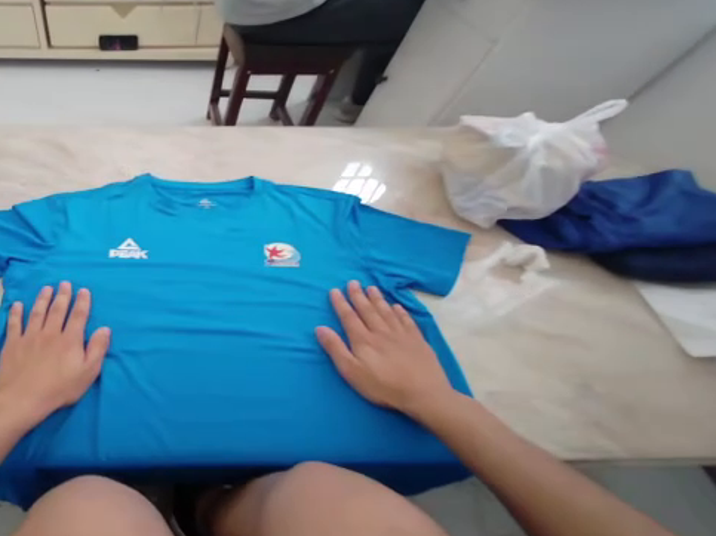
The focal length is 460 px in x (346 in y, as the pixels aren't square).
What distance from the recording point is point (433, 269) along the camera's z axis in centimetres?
68.8

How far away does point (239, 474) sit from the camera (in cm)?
42.0

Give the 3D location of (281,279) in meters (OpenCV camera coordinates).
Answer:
(-0.091, 0.020, 0.595)

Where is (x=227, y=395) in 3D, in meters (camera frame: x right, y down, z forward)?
(-0.123, 0.172, 0.460)

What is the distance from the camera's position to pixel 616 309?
2.509 ft

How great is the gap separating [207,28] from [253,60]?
0.787 meters

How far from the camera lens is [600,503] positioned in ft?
1.257

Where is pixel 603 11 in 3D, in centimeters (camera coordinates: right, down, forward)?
(35.3, -54.8, 97.6)

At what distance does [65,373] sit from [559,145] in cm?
69.3

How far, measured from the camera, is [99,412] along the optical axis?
0.393m

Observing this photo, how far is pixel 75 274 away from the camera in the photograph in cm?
48.1

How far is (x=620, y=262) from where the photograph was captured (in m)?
0.822

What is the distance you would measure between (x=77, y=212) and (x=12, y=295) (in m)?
0.190

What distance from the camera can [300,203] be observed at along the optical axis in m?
0.711

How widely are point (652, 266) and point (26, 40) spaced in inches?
77.70

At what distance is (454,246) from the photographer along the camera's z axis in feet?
2.417

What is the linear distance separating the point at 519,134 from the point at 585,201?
0.177 m

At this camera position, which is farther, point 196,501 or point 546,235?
point 546,235

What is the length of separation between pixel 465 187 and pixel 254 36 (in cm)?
71.9
